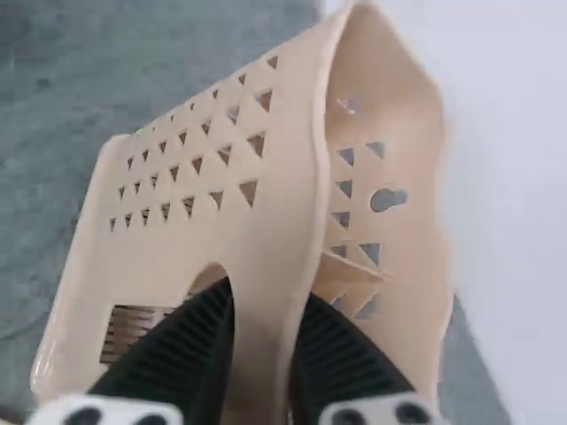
Distance of pixel (330, 343) from the lens?
A) 6.2 cm B) 9.7 cm
-> B)
How far are pixel (146, 362) and pixel (305, 379) from each other?
A) 1.2 cm B) 2.0 cm C) 0.7 cm D) 3.4 cm
-> D)
Tell me how far it is between pixel (378, 365) and pixel (330, 343). Answer in cm.
-> 1.2 cm
